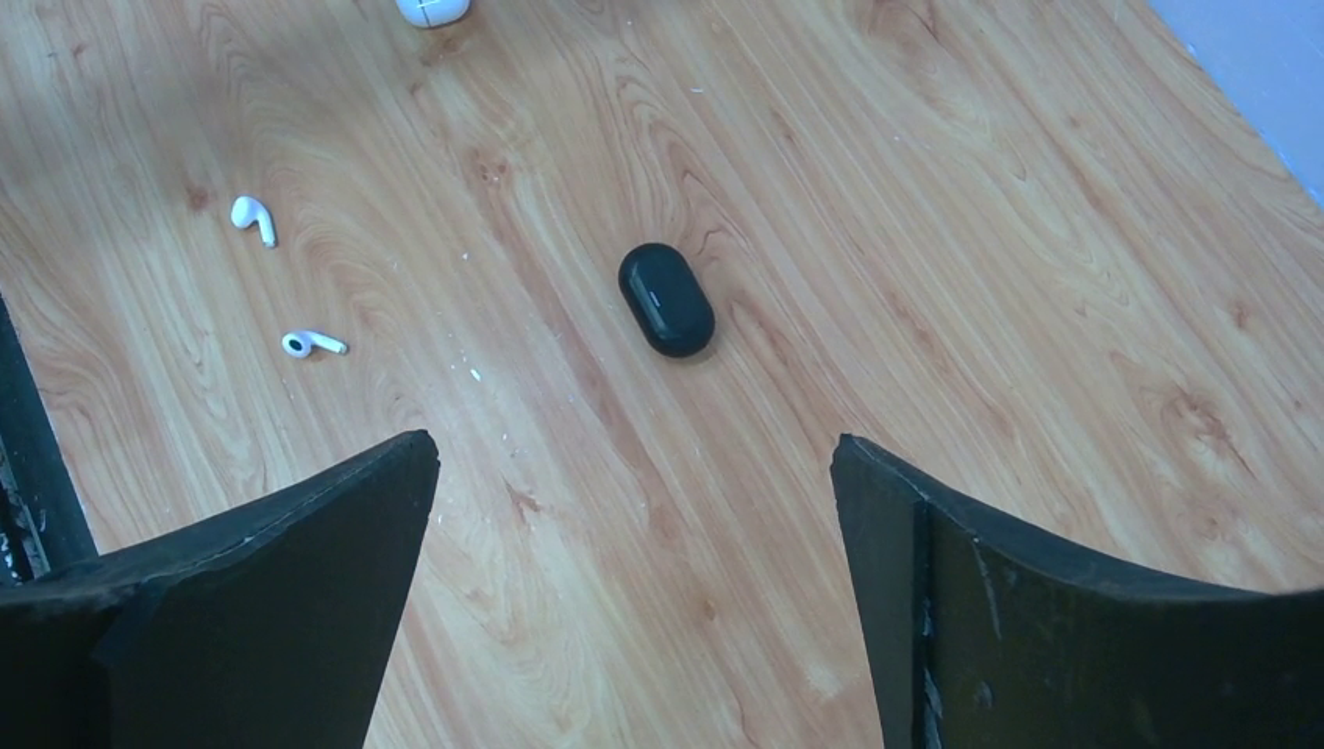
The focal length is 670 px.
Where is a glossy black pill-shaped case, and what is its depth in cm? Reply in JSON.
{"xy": [659, 281], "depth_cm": 35.9}
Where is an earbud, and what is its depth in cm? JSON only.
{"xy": [250, 211], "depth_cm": 37.8}
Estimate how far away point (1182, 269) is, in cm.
39.4
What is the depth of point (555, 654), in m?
0.337
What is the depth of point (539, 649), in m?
0.338
